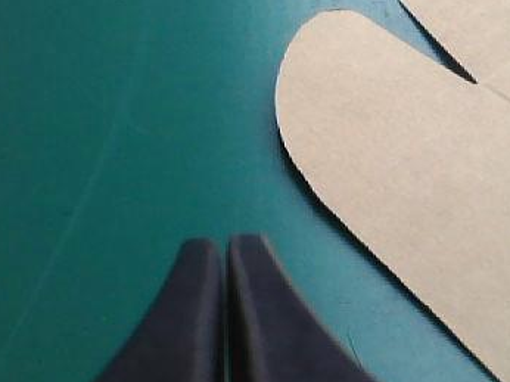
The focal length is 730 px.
[request] Which way is the box @ (x=428, y=182) from the gripper, left or right?
[reply] right
[request] how far away is the box @ (x=428, y=182) from the camera in this shot
[reply] approximately 31.9 cm
